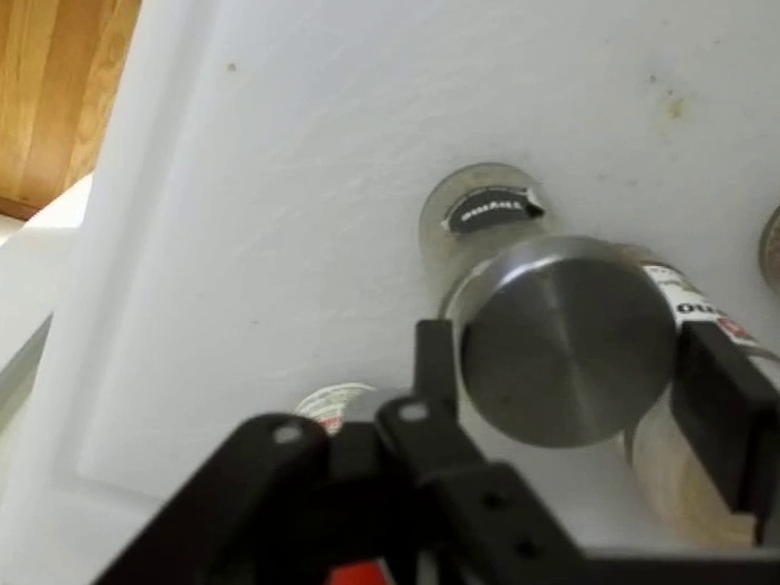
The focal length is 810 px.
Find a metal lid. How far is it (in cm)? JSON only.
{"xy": [558, 310], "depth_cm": 16.8}
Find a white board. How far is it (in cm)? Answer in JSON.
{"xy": [697, 48], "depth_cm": 24.7}
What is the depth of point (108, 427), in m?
0.279
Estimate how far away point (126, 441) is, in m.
0.282
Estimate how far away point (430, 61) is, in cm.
24.1
